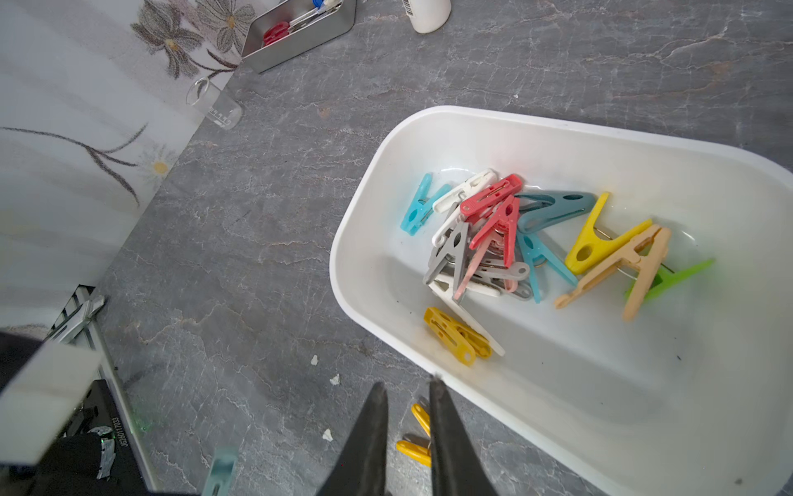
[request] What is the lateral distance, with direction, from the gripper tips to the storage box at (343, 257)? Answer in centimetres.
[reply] Left: 4.6 cm
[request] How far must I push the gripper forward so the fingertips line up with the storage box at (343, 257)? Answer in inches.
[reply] ~4.8 in
